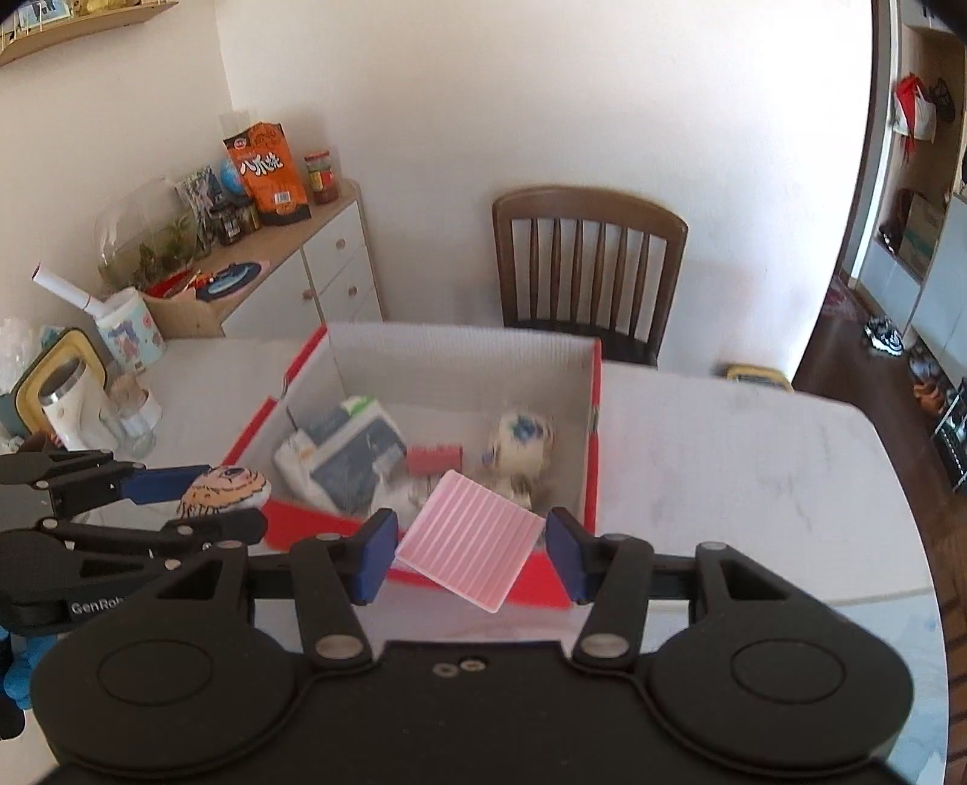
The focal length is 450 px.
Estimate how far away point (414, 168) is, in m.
1.007
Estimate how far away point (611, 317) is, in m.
1.110
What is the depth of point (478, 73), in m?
0.805
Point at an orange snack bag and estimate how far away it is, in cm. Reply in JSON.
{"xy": [260, 151], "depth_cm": 81.2}
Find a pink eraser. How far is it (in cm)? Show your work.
Pixel: (424, 462)
Edges: (406, 462), (462, 459)
Span in the image = sqrt((462 - 406)^2 + (462 - 459)^2) = 56 px
Real span: about 5.3 cm
Depth = focal length * real span / span in the image = 450 * 5.3 / 56 = 42.6 cm
